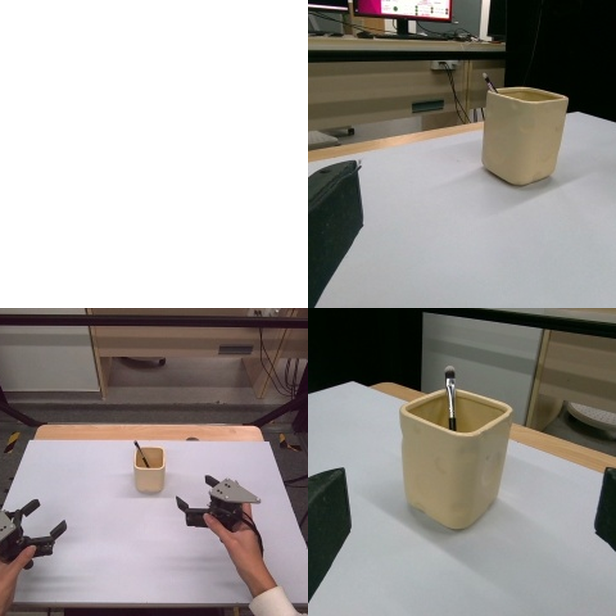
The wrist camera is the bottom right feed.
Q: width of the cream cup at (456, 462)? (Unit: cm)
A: ~9.5 cm
